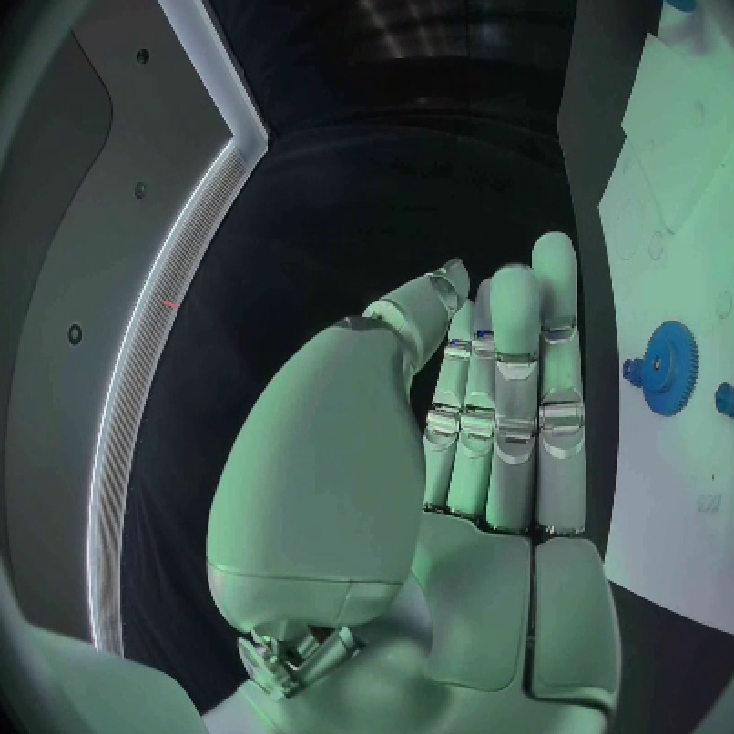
Question: Which one is farther, camera-wise: the spot at (591, 319) or the spot at (323, 135)?
Answer: The spot at (323, 135).

Question: Please determine how far apart the spot at (217, 445) and the spot at (379, 173) are. Measure in millimeters. A rough figure will do.
Answer: 1025 millimetres.

Question: The spot at (217, 445) — depth? Measure in millimeters. A rough figure will do.
Answer: 836 millimetres.

Question: Judge whether the spot at (308, 261) lies more than 1300 millimetres away from the camera.
Answer: No.

Question: Find the distance between the spot at (348, 166) and the camera. Measure in millimeters. A rough figure will do.
Answer: 917 millimetres.

Question: What's the straight distance from the spot at (430, 112) over to the spot at (348, 166)? Measure in millimeters. A rough figure will do.
Answer: 422 millimetres.

